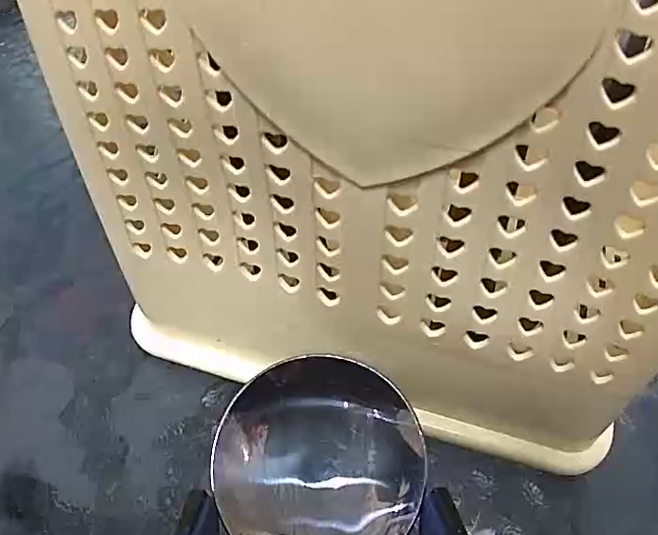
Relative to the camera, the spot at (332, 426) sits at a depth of 4 inches.
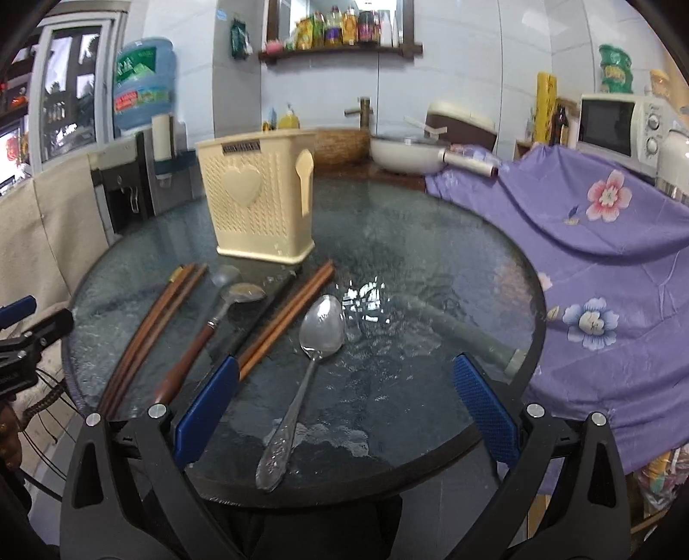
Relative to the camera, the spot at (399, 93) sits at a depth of 39 inches.
